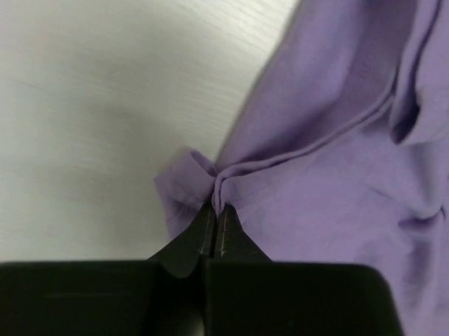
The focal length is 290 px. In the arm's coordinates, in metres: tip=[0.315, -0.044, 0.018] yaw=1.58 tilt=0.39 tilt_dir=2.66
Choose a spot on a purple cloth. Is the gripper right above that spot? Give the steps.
Purple cloth: pixel (343, 166)
Where the gripper would land: (217, 203)
Offset right in the image ≈ 0.067 m
Offset up in the image ≈ 0.018 m
Image right, in the arm's axes = (cos(yaw), sin(yaw)) = (cos(1.58), sin(1.58)) = (-0.009, 1.000)
Image up, in the arm's axes = (-sin(yaw), cos(yaw)) = (-1.000, -0.009)
Move = offset right × image right + offset up × image up = 0.067 × (-0.009, 1.000) + 0.018 × (-1.000, -0.009) = (-0.019, 0.067) m
Target = tip + move = (0.315, -0.044) + (-0.019, 0.067) = (0.296, 0.023) m
Length of the move = √((-0.019)² + 0.067²) = 0.070 m
Lined up (within 0.02 m)? 0.070 ≥ 0.02, so no
